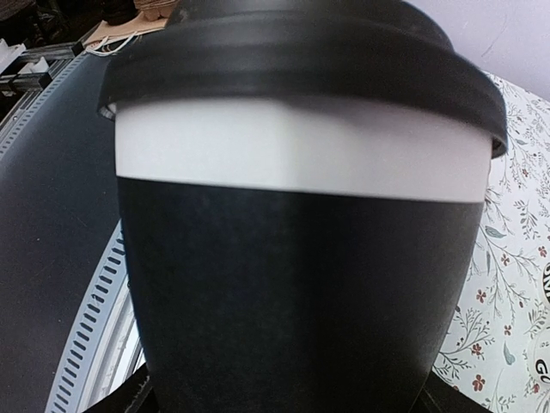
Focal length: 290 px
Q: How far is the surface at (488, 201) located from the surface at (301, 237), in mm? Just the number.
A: 374
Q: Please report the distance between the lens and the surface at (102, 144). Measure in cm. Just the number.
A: 35.3
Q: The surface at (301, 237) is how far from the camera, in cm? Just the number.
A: 4.3
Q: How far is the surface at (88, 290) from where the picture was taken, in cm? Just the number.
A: 25.7
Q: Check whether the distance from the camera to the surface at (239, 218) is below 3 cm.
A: Nope.
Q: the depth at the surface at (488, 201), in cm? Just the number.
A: 30.5
